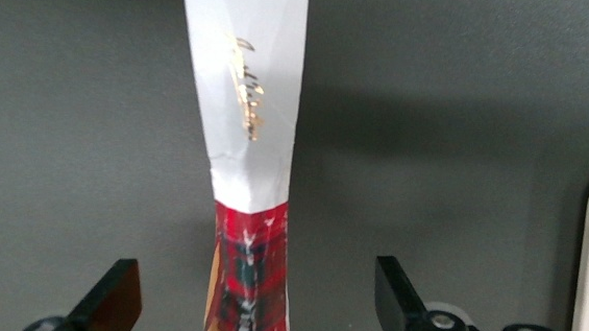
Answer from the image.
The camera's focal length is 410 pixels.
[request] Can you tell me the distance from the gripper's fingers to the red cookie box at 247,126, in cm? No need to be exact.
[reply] Roughly 7 cm.
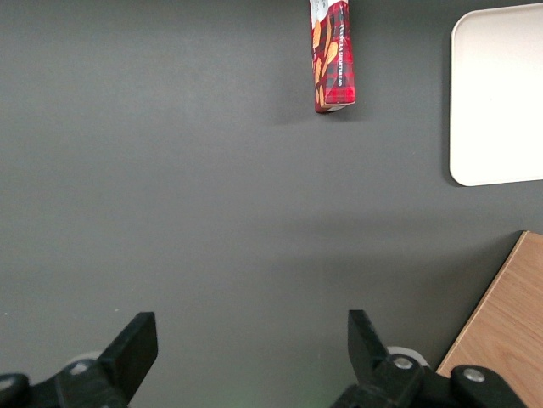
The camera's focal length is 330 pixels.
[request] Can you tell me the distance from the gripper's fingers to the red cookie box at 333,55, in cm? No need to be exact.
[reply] Roughly 37 cm.
